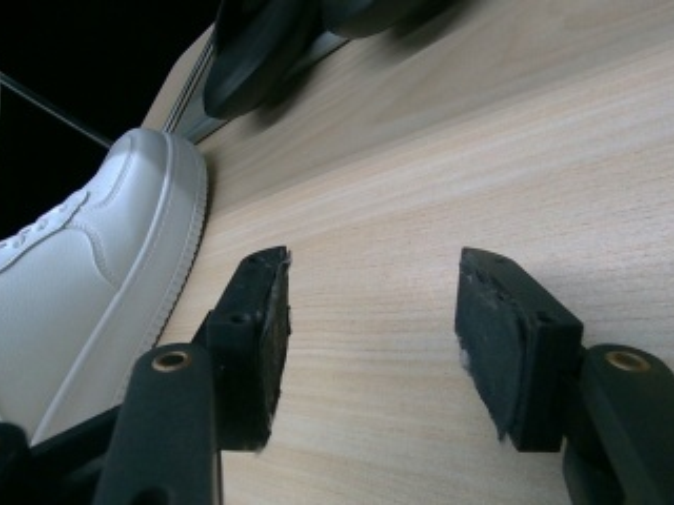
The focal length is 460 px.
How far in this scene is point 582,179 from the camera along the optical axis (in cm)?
11.7

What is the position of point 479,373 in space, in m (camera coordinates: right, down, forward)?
(0.027, 0.023, 0.088)

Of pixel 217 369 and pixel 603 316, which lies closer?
pixel 217 369

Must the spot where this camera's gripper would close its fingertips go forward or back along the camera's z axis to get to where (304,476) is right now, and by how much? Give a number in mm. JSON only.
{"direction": "forward", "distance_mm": 23}

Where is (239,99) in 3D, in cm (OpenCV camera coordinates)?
(-5.6, -8.7, 25.9)

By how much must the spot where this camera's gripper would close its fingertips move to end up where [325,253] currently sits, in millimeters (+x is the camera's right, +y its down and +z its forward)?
(-13, -8, 69)

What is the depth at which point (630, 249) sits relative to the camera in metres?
0.101

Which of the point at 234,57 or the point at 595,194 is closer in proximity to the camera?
the point at 595,194

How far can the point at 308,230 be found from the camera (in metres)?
0.198

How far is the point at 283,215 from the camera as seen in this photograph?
0.220 m

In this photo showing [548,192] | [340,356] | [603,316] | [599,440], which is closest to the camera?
[599,440]

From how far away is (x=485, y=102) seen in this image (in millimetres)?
156

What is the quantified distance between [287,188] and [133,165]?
0.115 meters

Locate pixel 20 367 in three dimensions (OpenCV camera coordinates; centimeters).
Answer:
(-15.0, 5.4, 21.3)

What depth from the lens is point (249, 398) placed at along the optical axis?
75 mm

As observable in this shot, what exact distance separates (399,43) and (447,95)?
0.062 m

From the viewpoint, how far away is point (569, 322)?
2.64 inches

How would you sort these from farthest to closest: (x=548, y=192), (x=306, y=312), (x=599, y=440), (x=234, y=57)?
(x=234, y=57), (x=306, y=312), (x=548, y=192), (x=599, y=440)

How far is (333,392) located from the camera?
14.4 centimetres

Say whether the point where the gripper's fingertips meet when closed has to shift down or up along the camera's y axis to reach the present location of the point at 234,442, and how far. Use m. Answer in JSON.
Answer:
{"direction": "down", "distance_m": 0.024}

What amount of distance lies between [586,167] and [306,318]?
103mm

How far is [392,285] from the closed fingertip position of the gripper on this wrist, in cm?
3.6

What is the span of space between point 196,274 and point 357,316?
0.461 feet

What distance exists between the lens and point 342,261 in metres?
0.172

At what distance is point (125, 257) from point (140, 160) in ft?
0.225

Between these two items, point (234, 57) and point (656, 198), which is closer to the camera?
point (656, 198)

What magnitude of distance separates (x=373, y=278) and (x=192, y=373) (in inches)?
3.74
